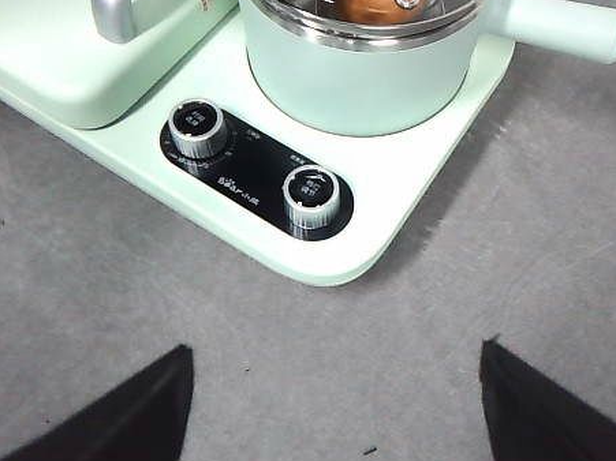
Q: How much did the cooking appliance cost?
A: The photo can't tell.
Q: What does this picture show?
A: A pale green countertop cooking appliance with a pot and two control knobs sits on a grey surface, with dark gripper fingers at the bottom of the view.
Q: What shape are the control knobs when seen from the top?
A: The knobs are round.
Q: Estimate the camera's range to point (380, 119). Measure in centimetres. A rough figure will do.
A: 38 cm.
